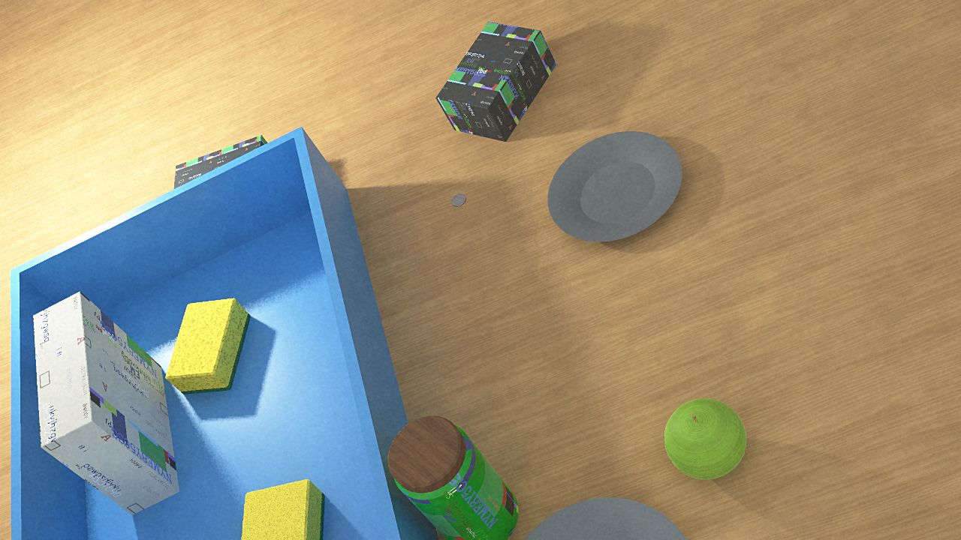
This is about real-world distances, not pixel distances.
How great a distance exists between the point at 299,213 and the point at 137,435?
357 mm

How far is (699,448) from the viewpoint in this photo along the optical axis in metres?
1.13

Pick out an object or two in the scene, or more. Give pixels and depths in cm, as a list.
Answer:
- jar [451,481]: 112.3 cm
- sponge [209,346]: 145.9 cm

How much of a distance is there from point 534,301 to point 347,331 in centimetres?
21.3

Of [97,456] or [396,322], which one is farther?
[396,322]

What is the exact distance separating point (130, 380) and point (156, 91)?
0.59m

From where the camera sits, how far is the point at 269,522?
4.219 ft

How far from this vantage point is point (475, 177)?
4.977ft

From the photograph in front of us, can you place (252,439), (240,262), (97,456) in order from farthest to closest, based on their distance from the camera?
(240,262) > (252,439) > (97,456)

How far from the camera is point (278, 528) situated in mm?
1278

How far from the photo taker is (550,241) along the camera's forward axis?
1.42 metres

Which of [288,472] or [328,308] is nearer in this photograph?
[288,472]

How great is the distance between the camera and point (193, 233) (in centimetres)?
156.3

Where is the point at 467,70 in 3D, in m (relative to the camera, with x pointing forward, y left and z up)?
(1.538, 0.016, 0.240)

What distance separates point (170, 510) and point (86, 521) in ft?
0.36

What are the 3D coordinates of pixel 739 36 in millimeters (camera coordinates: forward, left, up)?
(1489, -303, 273)

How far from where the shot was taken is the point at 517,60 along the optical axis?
59.65 inches

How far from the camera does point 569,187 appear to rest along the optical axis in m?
1.44
